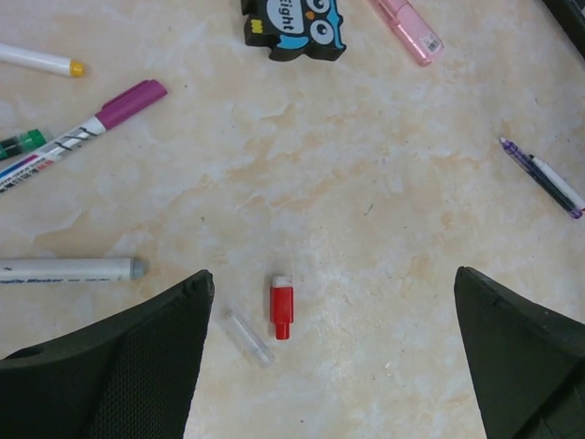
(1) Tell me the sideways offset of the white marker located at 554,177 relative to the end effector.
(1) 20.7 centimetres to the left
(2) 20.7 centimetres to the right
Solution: 2
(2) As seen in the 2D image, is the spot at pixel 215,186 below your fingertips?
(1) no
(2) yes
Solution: 1
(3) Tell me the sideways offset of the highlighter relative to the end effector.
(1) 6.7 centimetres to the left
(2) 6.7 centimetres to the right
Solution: 2
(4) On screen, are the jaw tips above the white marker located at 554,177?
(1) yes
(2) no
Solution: 2
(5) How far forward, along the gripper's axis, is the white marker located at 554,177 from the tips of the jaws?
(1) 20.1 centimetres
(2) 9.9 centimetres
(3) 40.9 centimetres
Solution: 1
